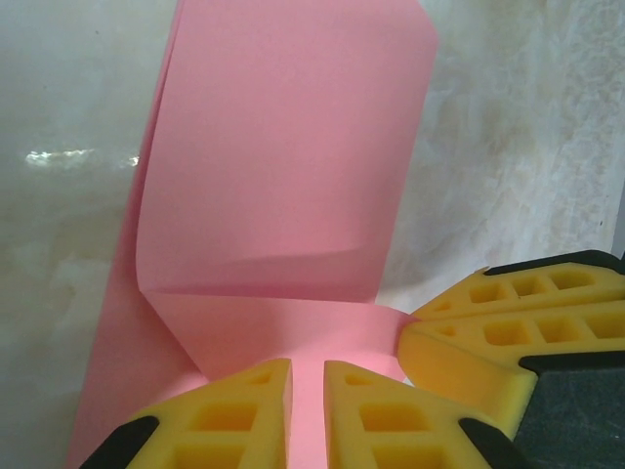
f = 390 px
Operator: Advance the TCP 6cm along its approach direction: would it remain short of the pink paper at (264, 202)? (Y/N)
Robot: N.
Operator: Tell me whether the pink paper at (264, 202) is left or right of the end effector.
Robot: Left.
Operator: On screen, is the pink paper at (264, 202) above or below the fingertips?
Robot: Above.
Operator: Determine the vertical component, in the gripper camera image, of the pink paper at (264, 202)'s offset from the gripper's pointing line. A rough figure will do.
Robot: 4cm up.
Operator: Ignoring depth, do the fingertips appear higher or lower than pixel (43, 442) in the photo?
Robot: Higher.
